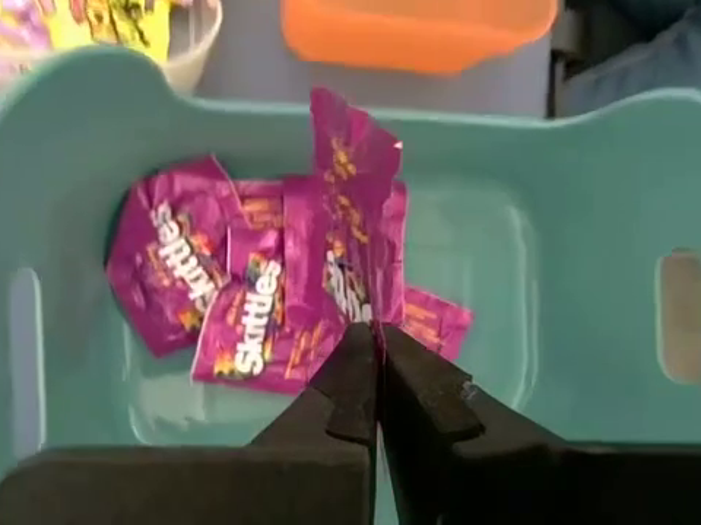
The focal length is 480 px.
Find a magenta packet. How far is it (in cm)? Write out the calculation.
Location: (167, 260)
Endpoints: (146, 344), (198, 159)
Size in pixels = √((198 − 146)² + (344 − 159)²) = 192 px
Physical size ≈ 9.7 cm
Distance from the camera = focal length × physical size / size in pixels = 480 × 9.7 / 192 = 24.2 cm
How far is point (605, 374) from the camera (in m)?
0.24
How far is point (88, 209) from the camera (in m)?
0.20
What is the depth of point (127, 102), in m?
0.16
